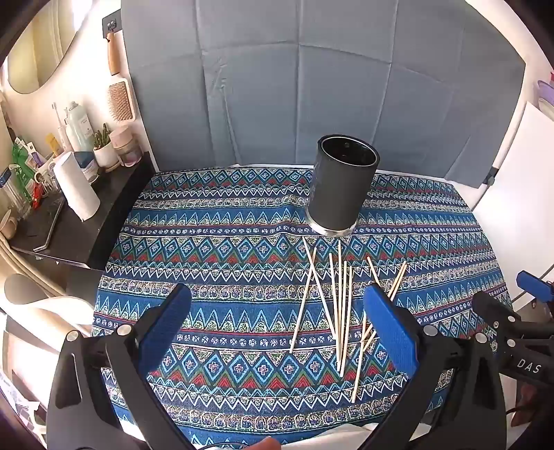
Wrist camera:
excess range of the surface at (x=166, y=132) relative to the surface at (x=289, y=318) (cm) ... 14.3
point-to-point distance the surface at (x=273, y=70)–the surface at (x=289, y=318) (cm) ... 46.9
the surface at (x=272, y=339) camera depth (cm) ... 28.8
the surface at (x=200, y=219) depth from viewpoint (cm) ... 43.5
